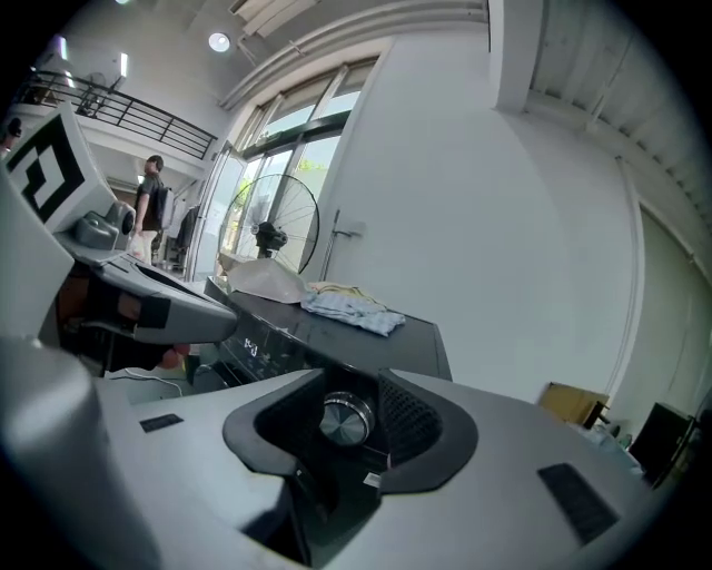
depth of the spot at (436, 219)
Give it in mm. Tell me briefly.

About 814 millimeters from the camera.

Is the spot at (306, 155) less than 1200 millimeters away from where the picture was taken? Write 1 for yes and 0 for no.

0

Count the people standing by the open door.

One person

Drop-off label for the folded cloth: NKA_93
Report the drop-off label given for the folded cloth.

The drop-off label for the folded cloth is NKA_93.

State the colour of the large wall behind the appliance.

The wall is white.

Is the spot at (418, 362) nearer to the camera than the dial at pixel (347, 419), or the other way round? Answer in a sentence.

The closer one is the dial at pixel (347, 419).

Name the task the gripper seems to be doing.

Turning a knob on an appliance

